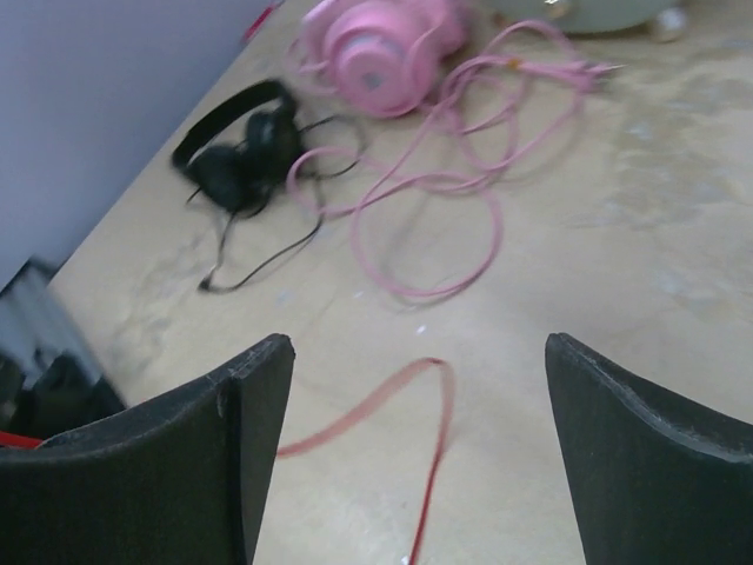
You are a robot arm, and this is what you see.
Along where the gripper points, the separation between its tips and the black headphones at (239,171) is 32.8 centimeters.
From the end effector fingertips to the pink headphones at (378,41) it is 37.1 centimeters.
Laterally, the black headphones at (239,171) lies away from the gripper tips by 18.2 centimeters left.
